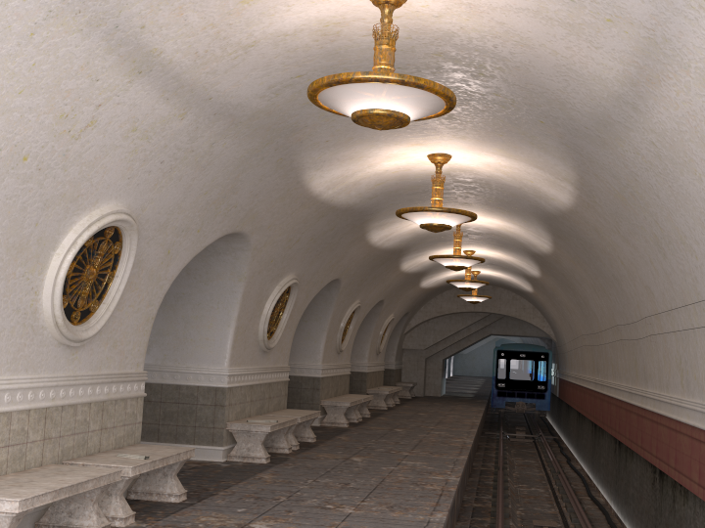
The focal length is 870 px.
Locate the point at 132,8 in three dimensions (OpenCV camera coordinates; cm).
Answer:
(-133, -156, 543)

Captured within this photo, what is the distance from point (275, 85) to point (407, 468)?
241 inches

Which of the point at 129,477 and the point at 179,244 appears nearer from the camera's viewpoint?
the point at 129,477

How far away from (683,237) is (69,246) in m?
5.14

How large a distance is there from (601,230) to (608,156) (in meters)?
2.95

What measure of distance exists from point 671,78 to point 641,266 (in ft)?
15.8

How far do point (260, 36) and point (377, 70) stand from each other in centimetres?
108

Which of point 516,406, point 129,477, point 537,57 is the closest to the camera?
point 537,57

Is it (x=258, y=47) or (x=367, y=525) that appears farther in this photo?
(x=367, y=525)

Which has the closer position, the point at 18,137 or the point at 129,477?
the point at 18,137

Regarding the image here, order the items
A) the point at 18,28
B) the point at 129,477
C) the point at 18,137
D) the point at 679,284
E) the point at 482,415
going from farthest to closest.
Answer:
the point at 482,415 > the point at 679,284 > the point at 129,477 > the point at 18,137 > the point at 18,28

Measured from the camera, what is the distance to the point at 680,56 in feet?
16.5

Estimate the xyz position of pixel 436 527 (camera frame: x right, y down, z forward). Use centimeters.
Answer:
(76, 238, 774)

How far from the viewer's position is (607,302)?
1375 cm

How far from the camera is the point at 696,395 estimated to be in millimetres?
8575

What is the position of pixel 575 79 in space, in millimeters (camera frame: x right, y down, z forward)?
(1697, -1406, 6574)

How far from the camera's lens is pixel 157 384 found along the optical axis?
11723 mm

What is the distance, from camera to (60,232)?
265 inches

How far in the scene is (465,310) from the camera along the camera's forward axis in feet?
96.9

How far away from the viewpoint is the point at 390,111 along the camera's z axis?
18.7ft

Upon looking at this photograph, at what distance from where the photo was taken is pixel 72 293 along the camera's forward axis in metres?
7.22

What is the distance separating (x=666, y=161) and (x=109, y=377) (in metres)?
5.24

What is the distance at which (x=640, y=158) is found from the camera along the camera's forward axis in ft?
23.4
